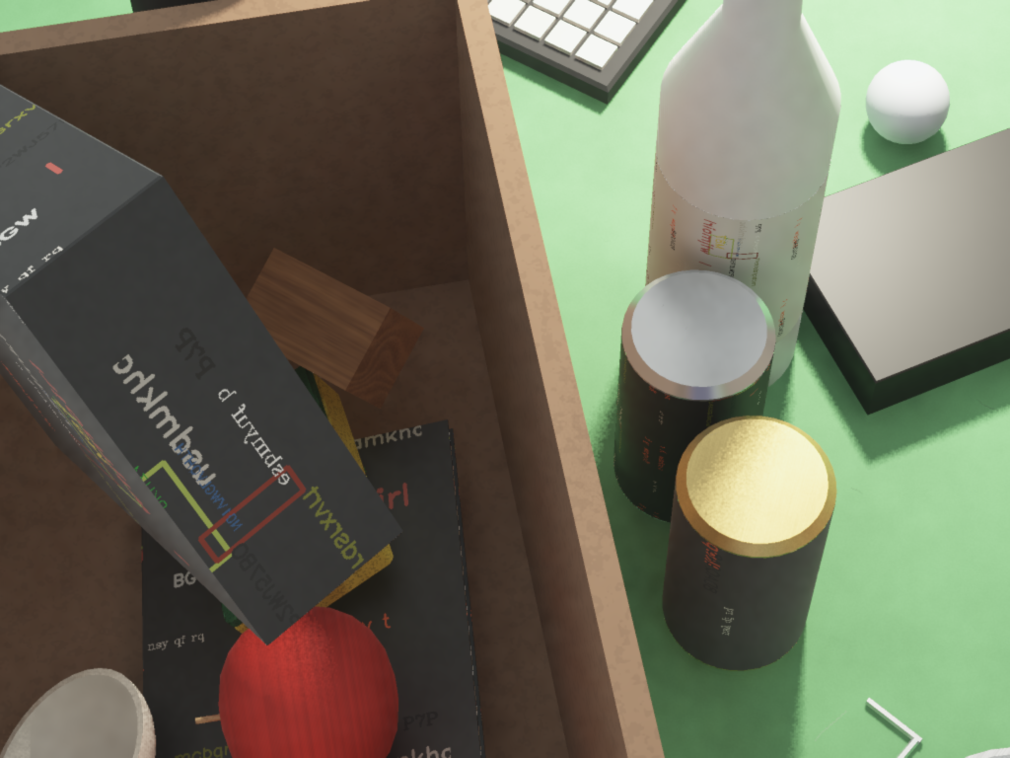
1. How much more depth does the ball near column 907, row 102 have than the box near column 170, row 378?
1. 73.7 centimetres
2. 38.1 centimetres
3. 142.7 centimetres
4. 276.2 centimetres
2
2. Range to the can near column 685, row 375?
1. 40.0 centimetres
2. 60.7 centimetres
3. 26.3 centimetres
4. 92.2 centimetres
4
3. how far away is the surface at column 396, row 217 from the camera in this shot
1. 155.9 centimetres
2. 103.6 centimetres
3. 68.8 centimetres
2
